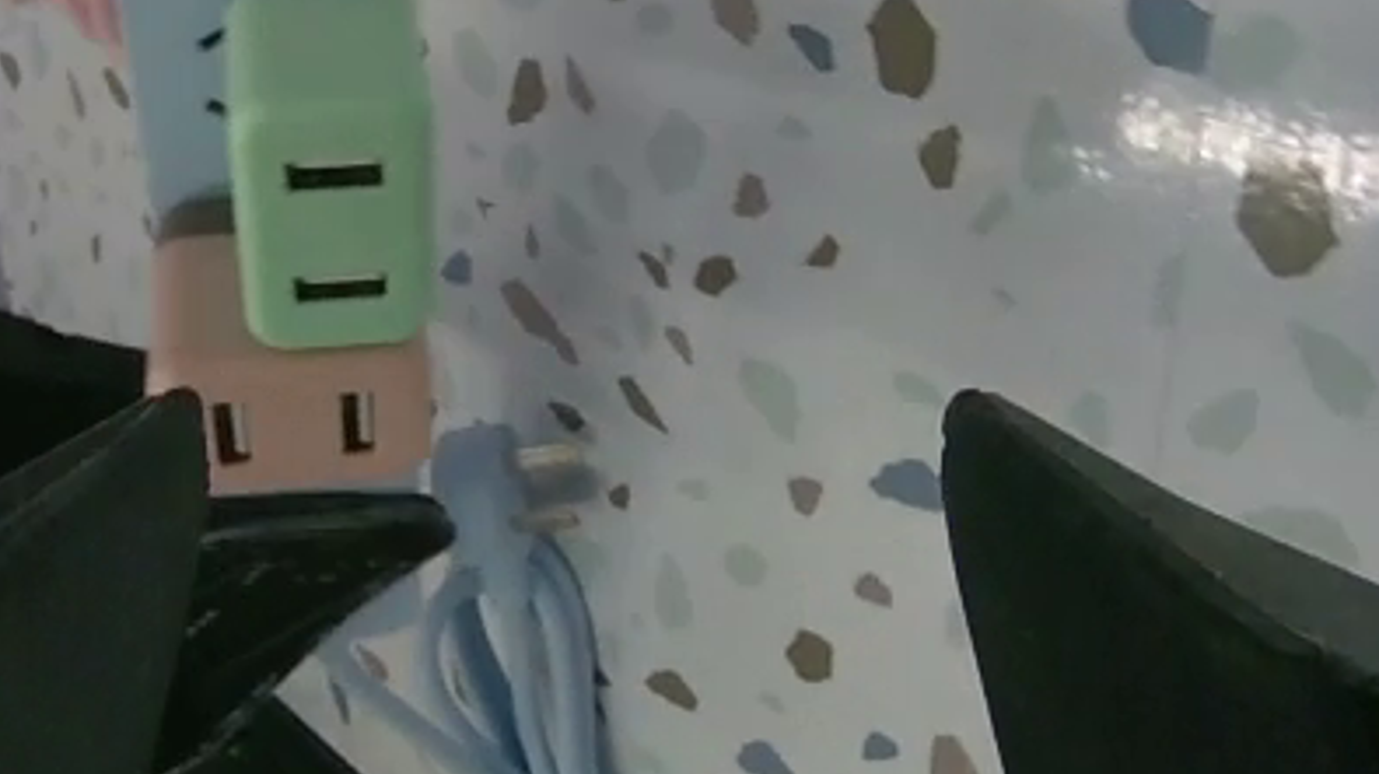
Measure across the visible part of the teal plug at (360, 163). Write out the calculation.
Physical size ≈ 2.5 cm
Edge pixels: (233, 167), (432, 161)
Size in the image = √((432 - 233)² + (167 - 161)²) = 199 px
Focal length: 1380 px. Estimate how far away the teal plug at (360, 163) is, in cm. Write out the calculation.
Distance = focal length × physical size / size in the image = 1380 × 2.5 / 199 = 17.3 cm
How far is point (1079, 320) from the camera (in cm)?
23.5
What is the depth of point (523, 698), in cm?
39.4
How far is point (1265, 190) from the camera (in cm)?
20.4
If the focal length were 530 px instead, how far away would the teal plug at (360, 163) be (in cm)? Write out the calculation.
Distance = focal length × physical size / size in the image = 530 × 2.5 / 199 = 6.7 cm
